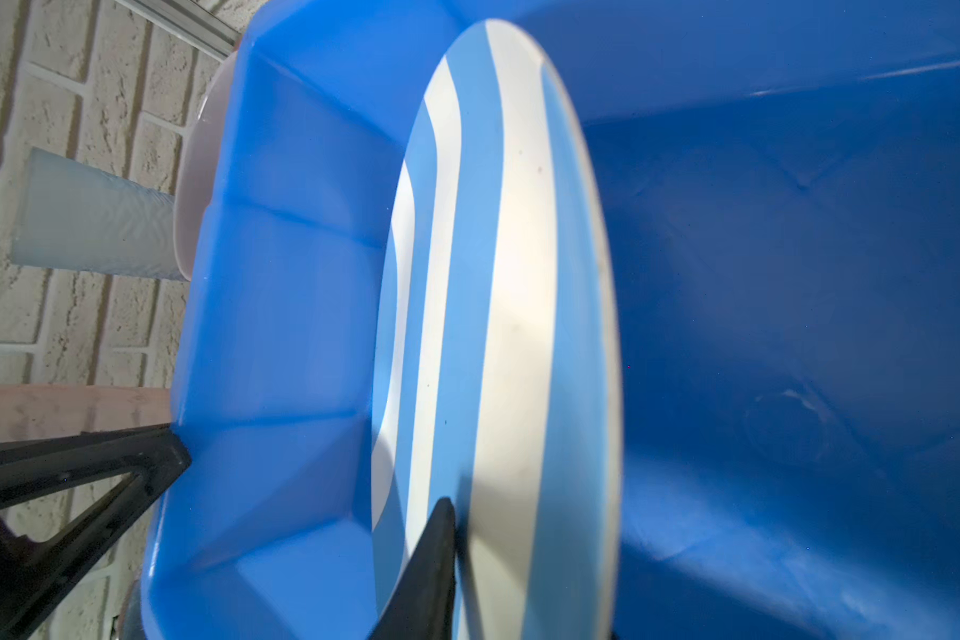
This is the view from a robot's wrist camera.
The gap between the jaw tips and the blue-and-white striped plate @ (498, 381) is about 39 mm.
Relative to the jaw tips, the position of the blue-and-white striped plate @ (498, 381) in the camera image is higher.
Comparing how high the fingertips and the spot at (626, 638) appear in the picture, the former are higher.
